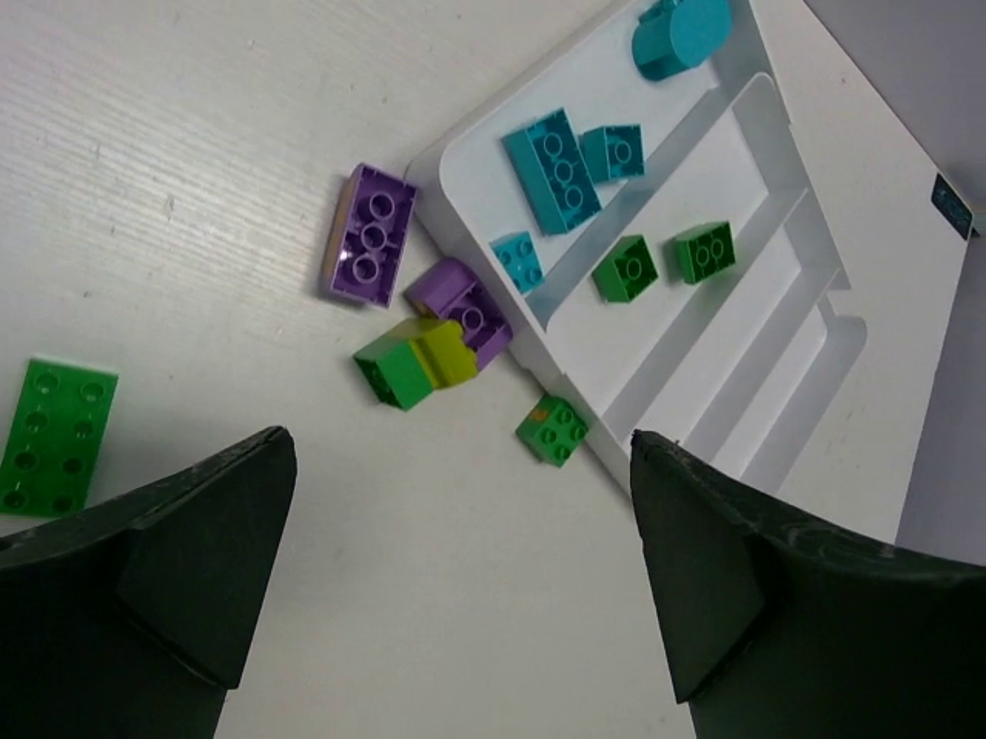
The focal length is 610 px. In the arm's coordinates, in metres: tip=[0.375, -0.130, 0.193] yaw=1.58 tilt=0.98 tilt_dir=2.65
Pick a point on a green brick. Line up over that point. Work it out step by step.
Green brick: pixel (552, 430)
Going straight down, the gripper lands at: (263, 391)
Gap right in the picture: about 0.162 m
Gap up in the picture: about -0.030 m
Picture right, in the arm's axes = (cos(yaw), sin(yaw)) = (cos(1.58), sin(1.58)) = (-0.009, 1.000)
Picture up, in the arm's axes = (-sin(yaw), cos(yaw)) = (-1.000, -0.009)
Move = gap right * picture right + gap up * picture up = 0.162 * (-0.009, 1.000) + (-0.030) * (-1.000, -0.009) = (0.029, 0.162) m
Target = tip + move = (0.375, -0.130) + (0.029, 0.162) = (0.404, 0.032) m
Distance to move = sqrt(0.029^2 + 0.162^2) = 0.165 m
Lined up already (within 0.02 m)? 0.165 >= 0.02, so no
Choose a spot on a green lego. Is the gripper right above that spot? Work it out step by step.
Green lego: pixel (63, 408)
Going straight down, the gripper lands at: (263, 391)
Gap right in the picture: about -0.081 m
Gap up in the picture: about -0.003 m
Picture right, in the arm's axes = (cos(yaw), sin(yaw)) = (cos(1.58), sin(1.58)) = (-0.009, 1.000)
Picture up, in the arm's axes = (-sin(yaw), cos(yaw)) = (-1.000, -0.009)
Move = gap right * picture right + gap up * picture up = -0.081 * (-0.009, 1.000) + (-0.003) * (-1.000, -0.009) = (0.004, -0.081) m
Target = tip + move = (0.375, -0.130) + (0.004, -0.081) = (0.379, -0.211) m
Distance to move = sqrt(0.004^2 + (-0.081)^2) = 0.081 m
Lined up (within 0.02 m)? 0.081 >= 0.02, so no
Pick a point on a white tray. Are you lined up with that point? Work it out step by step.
White tray: pixel (731, 365)
Going straight down, the gripper lands at: (263, 391)
Gap right in the picture: about 0.357 m
Gap up in the picture: about 0.003 m
Picture right, in the arm's axes = (cos(yaw), sin(yaw)) = (cos(1.58), sin(1.58)) = (-0.009, 1.000)
Picture up, in the arm's axes = (-sin(yaw), cos(yaw)) = (-1.000, -0.009)
Move = gap right * picture right + gap up * picture up = 0.357 * (-0.009, 1.000) + 0.003 * (-1.000, -0.009) = (-0.006, 0.357) m
Target = tip + move = (0.375, -0.130) + (-0.006, 0.357) = (0.369, 0.227) m
Distance to move = sqrt((-0.006)^2 + 0.357^2) = 0.357 m
Lined up (within 0.02 m)? 0.357 >= 0.02, so no
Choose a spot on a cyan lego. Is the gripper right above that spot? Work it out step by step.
Cyan lego: pixel (546, 154)
Going straight down, the gripper lands at: (263, 391)
Gap right in the picture: about 0.149 m
Gap up in the picture: about 0.129 m
Picture right, in the arm's axes = (cos(yaw), sin(yaw)) = (cos(1.58), sin(1.58)) = (-0.009, 1.000)
Picture up, in the arm's axes = (-sin(yaw), cos(yaw)) = (-1.000, -0.009)
Move = gap right * picture right + gap up * picture up = 0.149 * (-0.009, 1.000) + 0.129 * (-1.000, -0.009) = (-0.130, 0.148) m
Target = tip + move = (0.375, -0.130) + (-0.130, 0.148) = (0.245, 0.018) m
Distance to move = sqrt((-0.130)^2 + 0.148^2) = 0.197 m
Lined up (within 0.02 m)? 0.197 >= 0.02, so no
